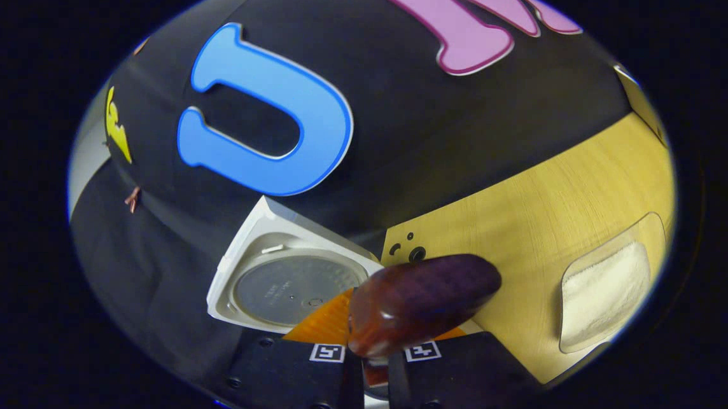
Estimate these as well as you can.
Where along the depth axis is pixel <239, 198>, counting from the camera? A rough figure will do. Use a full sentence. Pixel <239, 198> sits 34cm from the camera.
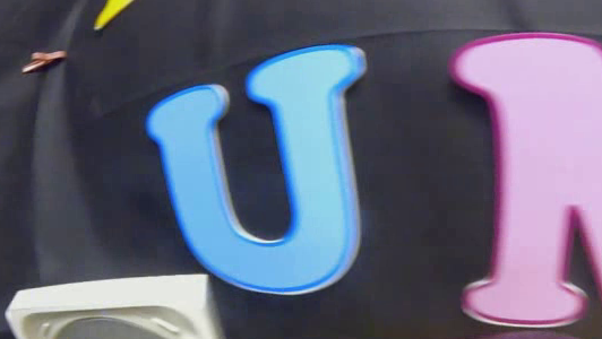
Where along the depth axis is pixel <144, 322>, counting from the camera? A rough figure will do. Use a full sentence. Pixel <144, 322> sits 28cm from the camera.
